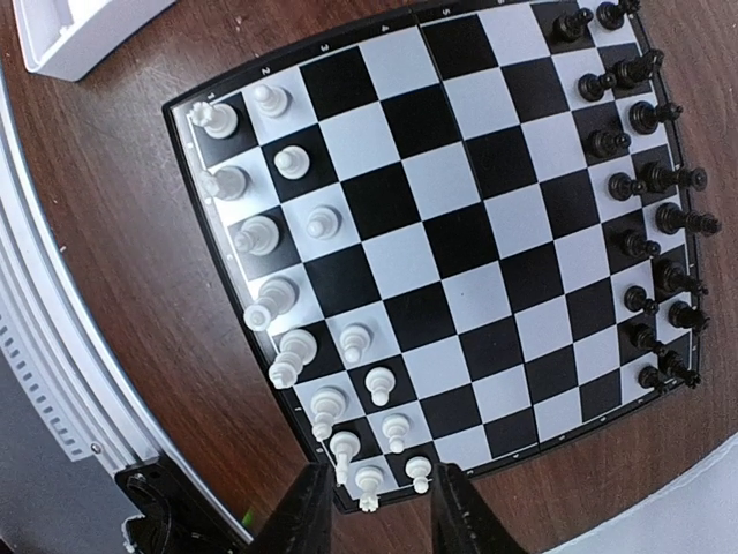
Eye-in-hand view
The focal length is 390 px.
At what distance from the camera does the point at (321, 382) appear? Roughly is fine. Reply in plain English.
In camera coordinates, the point at (321, 382) has a depth of 21 cm.
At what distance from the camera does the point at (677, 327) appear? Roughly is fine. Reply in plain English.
In camera coordinates, the point at (677, 327) has a depth of 20 cm.
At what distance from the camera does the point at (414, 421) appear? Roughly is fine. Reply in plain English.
In camera coordinates, the point at (414, 421) has a depth of 22 cm.
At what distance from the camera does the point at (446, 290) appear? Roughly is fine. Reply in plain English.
In camera coordinates, the point at (446, 290) has a depth of 20 cm.
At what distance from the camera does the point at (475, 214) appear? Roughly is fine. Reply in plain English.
In camera coordinates, the point at (475, 214) has a depth of 19 cm.
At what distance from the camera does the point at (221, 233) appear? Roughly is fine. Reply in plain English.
In camera coordinates, the point at (221, 233) has a depth of 19 cm.
